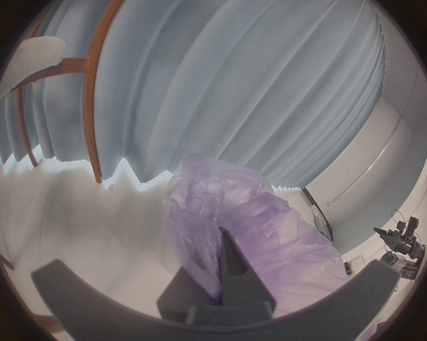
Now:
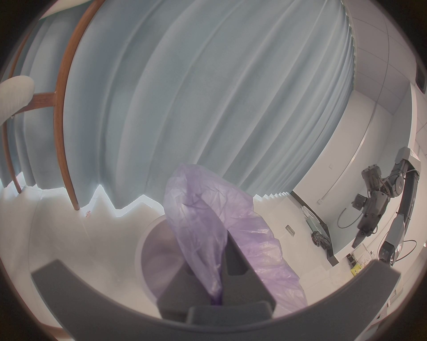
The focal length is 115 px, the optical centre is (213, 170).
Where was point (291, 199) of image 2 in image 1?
[302, 195]
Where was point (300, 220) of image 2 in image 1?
[308, 218]
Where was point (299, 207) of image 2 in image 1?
[309, 205]
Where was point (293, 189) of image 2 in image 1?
[306, 186]
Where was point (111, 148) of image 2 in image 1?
[144, 121]
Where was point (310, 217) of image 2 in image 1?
[318, 217]
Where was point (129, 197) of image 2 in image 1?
[154, 172]
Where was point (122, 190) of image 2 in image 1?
[150, 164]
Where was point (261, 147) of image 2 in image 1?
[287, 138]
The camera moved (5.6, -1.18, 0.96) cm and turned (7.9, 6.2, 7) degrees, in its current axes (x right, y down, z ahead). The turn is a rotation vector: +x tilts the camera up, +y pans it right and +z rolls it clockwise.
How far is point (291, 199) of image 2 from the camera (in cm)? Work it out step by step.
In image 1: (302, 195)
Lens distortion: too large to triangulate
Estimated depth: about 166.3 cm
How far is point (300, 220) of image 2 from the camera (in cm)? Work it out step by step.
In image 1: (308, 218)
Lens distortion: too large to triangulate
Estimated depth: about 115.9 cm
